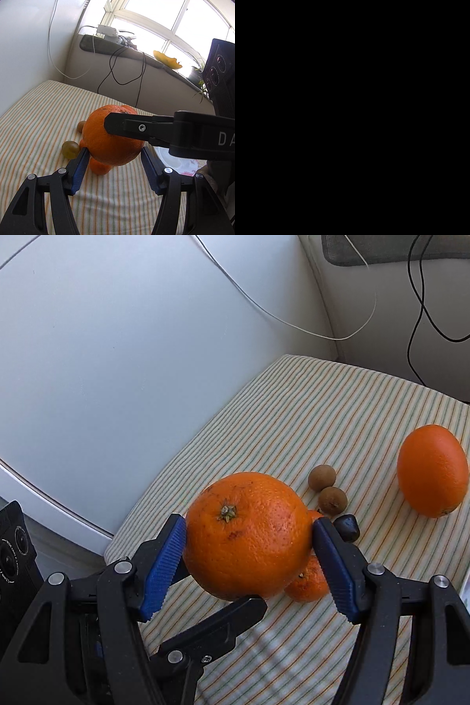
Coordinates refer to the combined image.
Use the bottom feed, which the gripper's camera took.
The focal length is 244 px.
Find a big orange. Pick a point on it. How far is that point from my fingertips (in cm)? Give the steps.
Where the fingertips would meet: at (248, 527), depth ≈ 12.9 cm
Big orange: at (248, 534), depth ≈ 9.8 cm
Forward = object depth - fingertip depth = 9.8 - 12.9 = -3.1 cm
Right of the fingertips ≈ 0.0 cm
Down from the fingertips ≈ -0.6 cm
Straight-line distance = √(forward² + right² + down²) = √((-3.1)² + 0.0² + (-0.6)²) = 3.2 cm
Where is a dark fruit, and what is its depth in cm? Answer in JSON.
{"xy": [348, 526], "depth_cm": 17.6}
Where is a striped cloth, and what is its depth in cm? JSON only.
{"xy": [324, 414], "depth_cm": 27.6}
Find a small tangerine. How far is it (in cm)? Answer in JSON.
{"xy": [308, 581], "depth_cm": 15.1}
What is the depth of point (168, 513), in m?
0.29
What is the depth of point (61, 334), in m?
0.19
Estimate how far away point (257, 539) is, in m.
0.10
